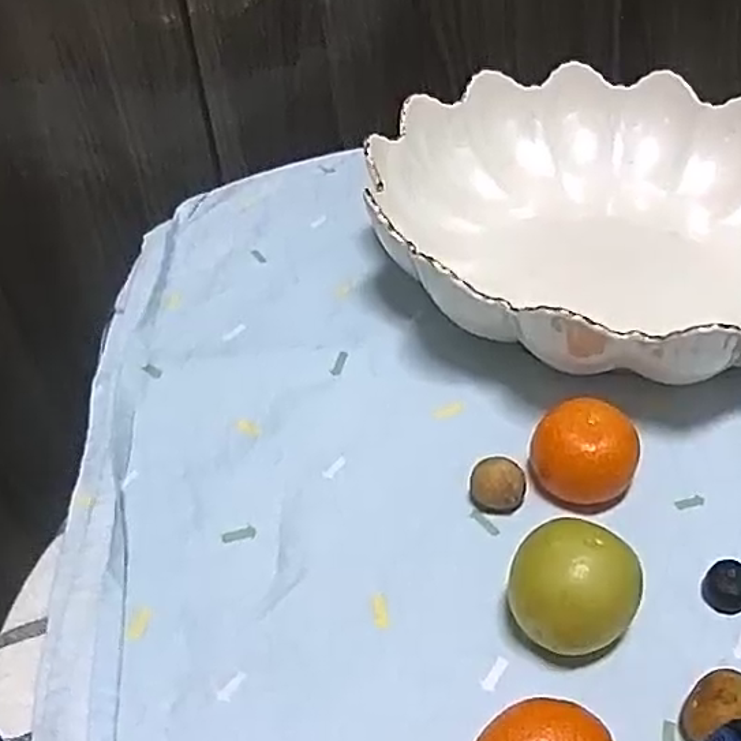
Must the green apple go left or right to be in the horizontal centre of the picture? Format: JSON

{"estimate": "left"}

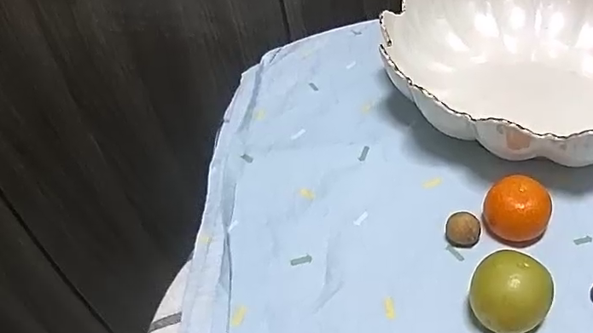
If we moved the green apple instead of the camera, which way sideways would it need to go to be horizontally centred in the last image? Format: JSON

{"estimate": "left"}

